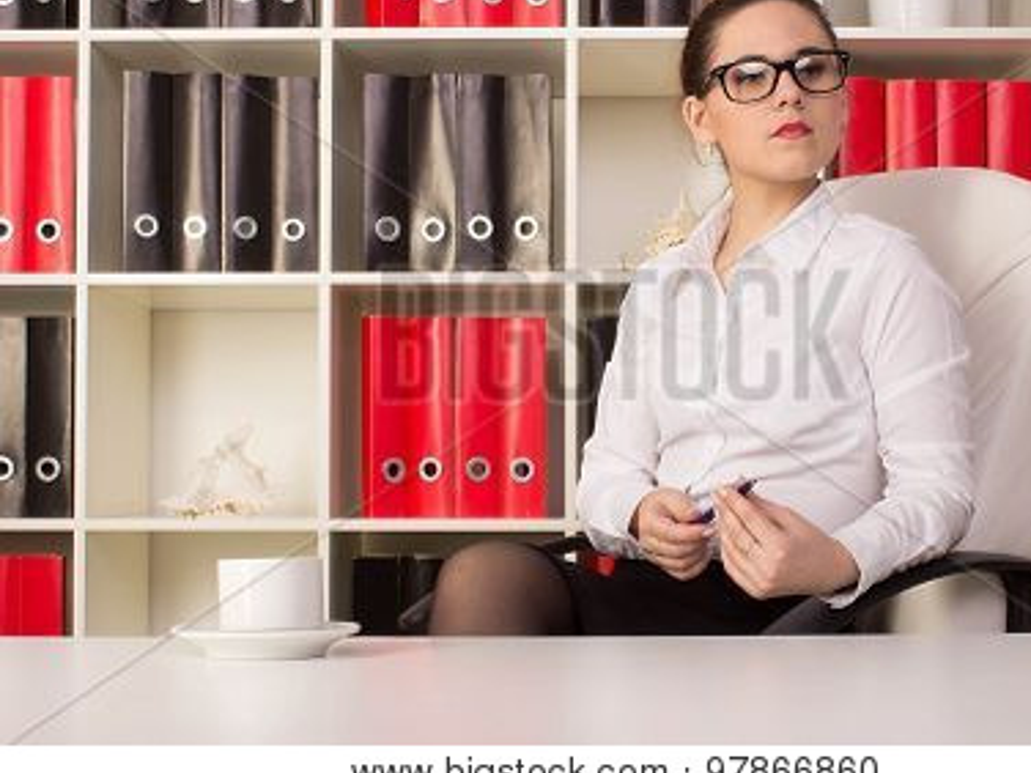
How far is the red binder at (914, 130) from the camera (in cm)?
252.0
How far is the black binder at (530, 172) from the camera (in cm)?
254.5
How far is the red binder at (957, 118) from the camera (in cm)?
252.1
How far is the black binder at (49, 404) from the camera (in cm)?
256.4
